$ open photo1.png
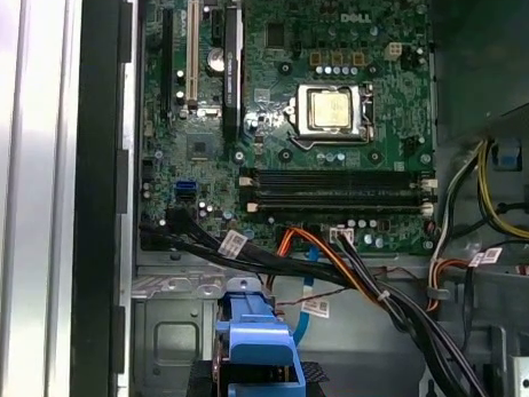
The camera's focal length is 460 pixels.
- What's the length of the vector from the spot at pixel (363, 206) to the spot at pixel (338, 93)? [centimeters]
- 9.9 centimeters
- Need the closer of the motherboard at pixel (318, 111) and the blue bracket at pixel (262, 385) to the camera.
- the blue bracket
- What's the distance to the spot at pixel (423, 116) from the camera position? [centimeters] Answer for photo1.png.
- 40.6 centimeters
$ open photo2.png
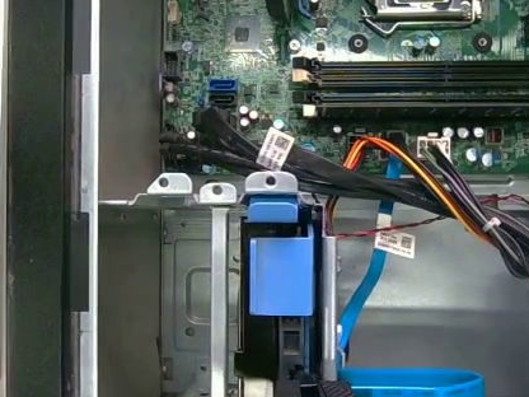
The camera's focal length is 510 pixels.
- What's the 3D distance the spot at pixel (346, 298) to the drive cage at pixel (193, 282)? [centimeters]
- 10.0 centimeters
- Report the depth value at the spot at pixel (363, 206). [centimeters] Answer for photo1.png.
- 37.8 centimeters
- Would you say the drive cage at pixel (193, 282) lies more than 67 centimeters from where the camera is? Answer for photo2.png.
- no
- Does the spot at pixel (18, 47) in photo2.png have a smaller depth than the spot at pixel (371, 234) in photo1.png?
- yes
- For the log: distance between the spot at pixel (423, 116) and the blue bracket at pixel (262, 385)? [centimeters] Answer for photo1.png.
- 34.5 centimeters
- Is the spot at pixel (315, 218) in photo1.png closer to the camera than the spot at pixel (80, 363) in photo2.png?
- no
